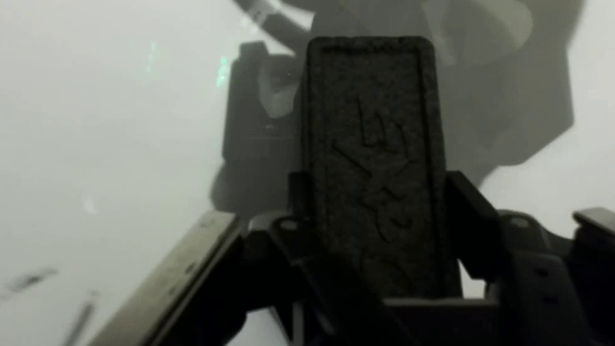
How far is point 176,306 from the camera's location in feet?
0.302

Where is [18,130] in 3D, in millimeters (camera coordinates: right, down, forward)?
(-121, -18, 188)

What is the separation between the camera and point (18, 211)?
7.26 inches

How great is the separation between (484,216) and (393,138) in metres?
0.042

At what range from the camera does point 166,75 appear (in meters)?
0.199

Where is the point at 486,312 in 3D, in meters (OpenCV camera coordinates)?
(0.037, 0.029, 0.097)

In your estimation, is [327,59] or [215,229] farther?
[327,59]

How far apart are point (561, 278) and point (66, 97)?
19.1 cm

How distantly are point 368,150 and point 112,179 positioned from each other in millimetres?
109

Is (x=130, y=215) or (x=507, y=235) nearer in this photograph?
(x=507, y=235)

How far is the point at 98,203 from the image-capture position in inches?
7.42

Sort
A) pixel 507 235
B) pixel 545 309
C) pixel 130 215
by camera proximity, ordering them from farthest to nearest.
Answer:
pixel 130 215, pixel 507 235, pixel 545 309

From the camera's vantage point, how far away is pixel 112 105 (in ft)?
0.638

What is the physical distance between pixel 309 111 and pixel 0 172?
5.16 inches

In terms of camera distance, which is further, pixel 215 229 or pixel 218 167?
pixel 218 167

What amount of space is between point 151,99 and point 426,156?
0.119 metres

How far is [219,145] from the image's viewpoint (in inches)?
7.80

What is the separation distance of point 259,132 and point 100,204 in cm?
7.3

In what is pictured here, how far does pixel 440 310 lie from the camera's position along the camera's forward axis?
0.316 ft

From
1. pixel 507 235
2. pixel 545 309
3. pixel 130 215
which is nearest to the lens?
pixel 545 309

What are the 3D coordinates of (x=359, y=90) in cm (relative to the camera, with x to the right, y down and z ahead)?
(1.8, -3.0, 16.2)

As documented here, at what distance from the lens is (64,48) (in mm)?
195

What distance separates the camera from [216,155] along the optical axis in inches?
7.78
